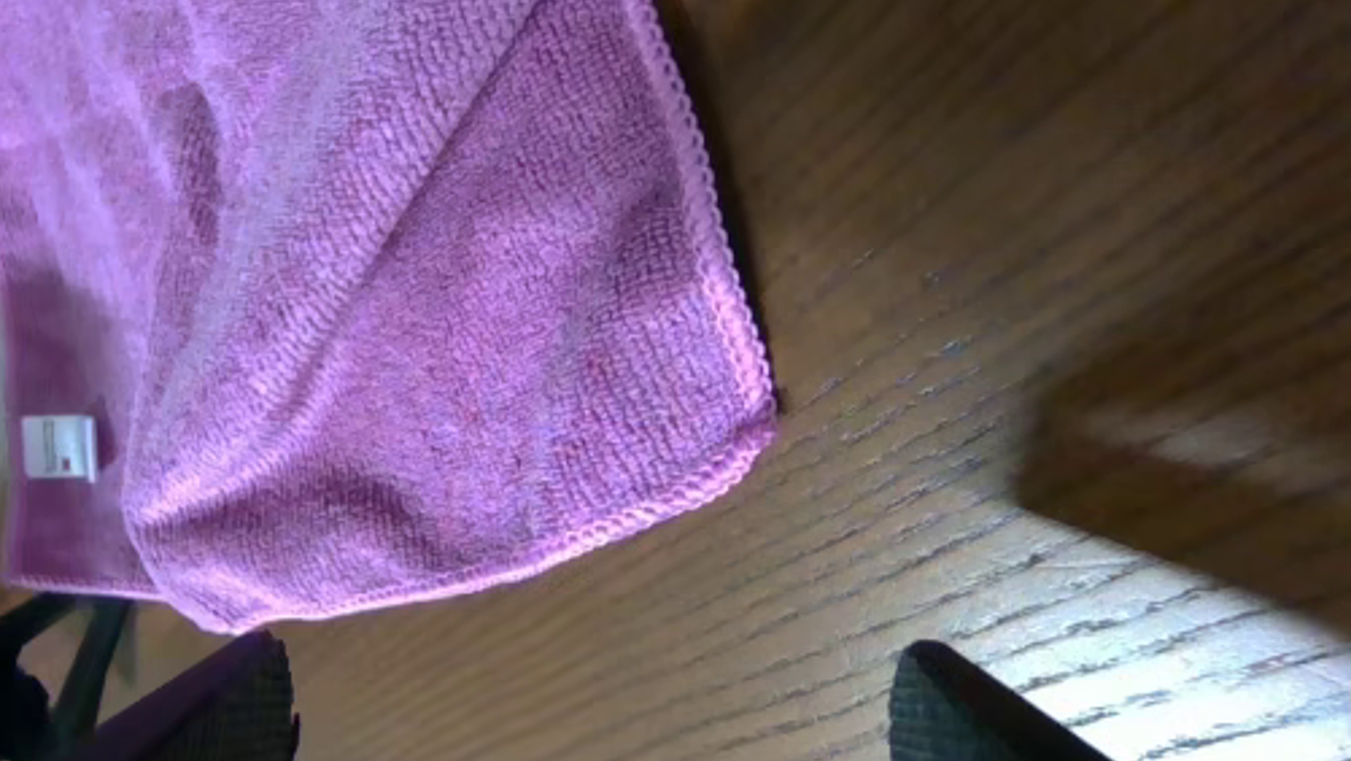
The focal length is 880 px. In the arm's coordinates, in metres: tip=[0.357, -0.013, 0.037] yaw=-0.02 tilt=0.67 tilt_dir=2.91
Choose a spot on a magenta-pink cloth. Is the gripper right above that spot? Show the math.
Magenta-pink cloth: at (319, 133)
Where the gripper would land: (786, 542)
Gap right in the image ≈ -0.081 m
Gap up in the image ≈ 0.058 m
Image right, in the arm's axes = (cos(yaw), sin(yaw)) = (cos(-0.02), sin(-0.02)) = (1.000, -0.020)
Image up, in the arm's axes = (-sin(yaw), cos(yaw)) = (0.020, 1.000)
Move = gap right · image right + gap up · image up = -0.081 · (1.000, -0.020) + 0.058 · (0.020, 1.000) = (-0.080, 0.060) m
Target = tip + move = (0.357, -0.013) + (-0.080, 0.060) = (0.277, 0.047) m
Distance to move = √((-0.080)² + 0.060²) = 0.100 m
Lined up (within 0.02 m)? 0.100 ≥ 0.02, so no
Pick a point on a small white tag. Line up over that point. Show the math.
Small white tag: at (57, 433)
Where the gripper would land: (786, 542)
Gap right in the image ≈ -0.238 m
Gap up in the image ≈ -0.034 m (measured parallel to the ground, though from here the point appears above the landing spot)
Image right, in the arm's axes = (cos(yaw), sin(yaw)) = (cos(-0.02), sin(-0.02)) = (1.000, -0.020)
Image up, in the arm's axes = (-sin(yaw), cos(yaw)) = (0.020, 1.000)
Move = gap right · image right + gap up · image up = -0.238 · (1.000, -0.020) + (-0.034) · (0.020, 1.000) = (-0.239, -0.029) m
Target = tip + move = (0.357, -0.013) + (-0.239, -0.029) = (0.118, -0.042) m
Distance to move = √((-0.239)² + (-0.029)²) = 0.241 m
Lined up before the move (within 0.02 m)? 0.241 ≥ 0.02, so no
